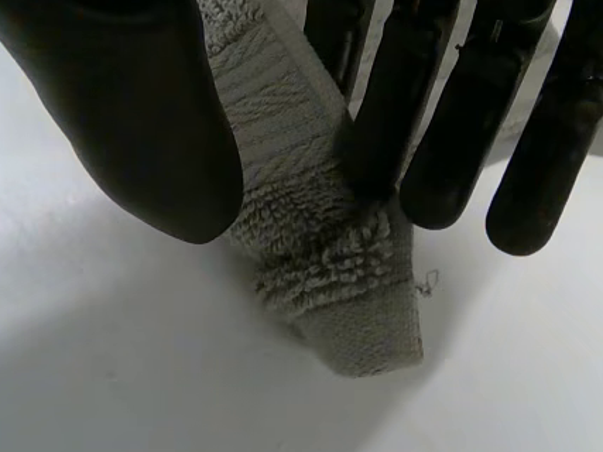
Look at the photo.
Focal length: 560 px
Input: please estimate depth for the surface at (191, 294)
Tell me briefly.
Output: Roughly 13.5cm from the viewpoint.
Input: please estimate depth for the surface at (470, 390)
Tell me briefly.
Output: Roughly 15.7cm from the viewpoint.
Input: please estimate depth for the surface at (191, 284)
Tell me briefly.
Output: Roughly 13.6cm from the viewpoint.
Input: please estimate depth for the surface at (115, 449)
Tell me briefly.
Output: Roughly 10.6cm from the viewpoint.
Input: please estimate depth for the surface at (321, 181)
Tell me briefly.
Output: Roughly 12.9cm from the viewpoint.
